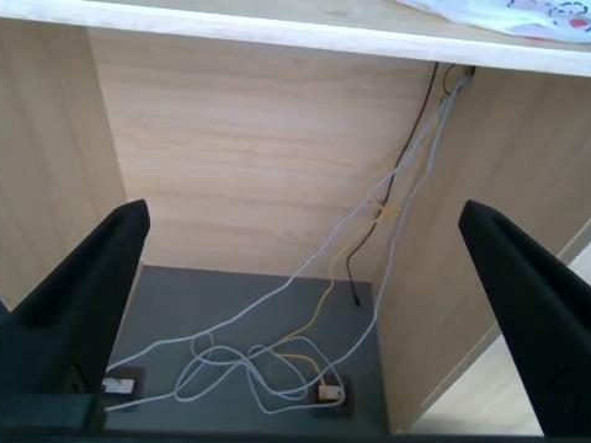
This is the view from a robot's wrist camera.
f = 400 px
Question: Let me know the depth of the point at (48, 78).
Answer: approx. 57.8 centimetres

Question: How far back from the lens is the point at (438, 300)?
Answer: approx. 76.9 centimetres

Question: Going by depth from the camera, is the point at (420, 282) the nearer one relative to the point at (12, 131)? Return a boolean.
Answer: false

